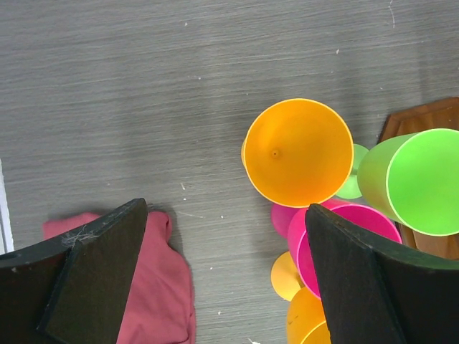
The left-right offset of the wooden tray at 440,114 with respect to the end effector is 0.274 meters to the right.
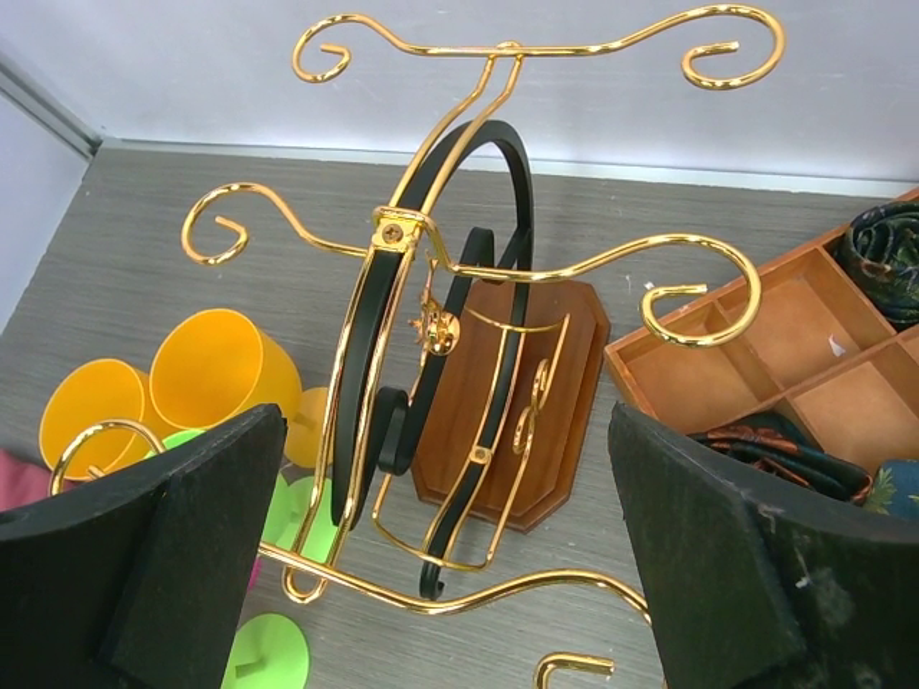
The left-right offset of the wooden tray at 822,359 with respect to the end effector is 0.284 meters to the right.
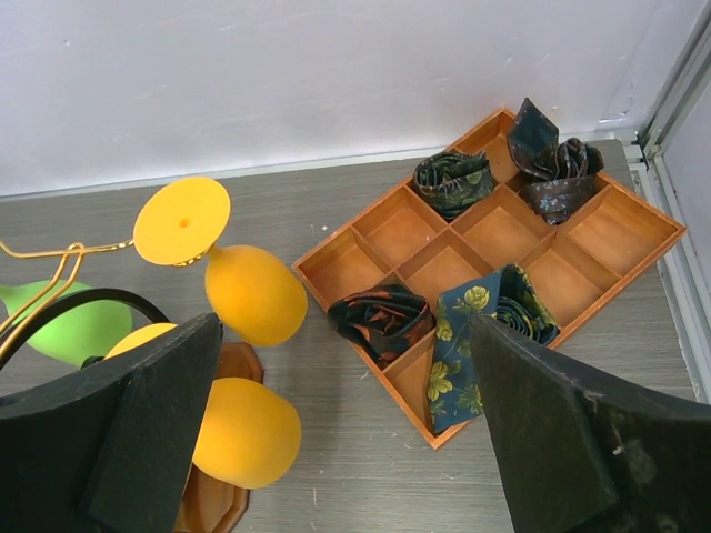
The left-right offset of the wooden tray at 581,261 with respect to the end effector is 0.255 meters to the right.
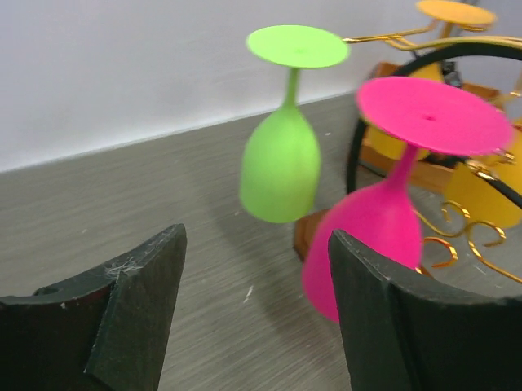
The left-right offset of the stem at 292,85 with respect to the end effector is 0.027 meters to the right.
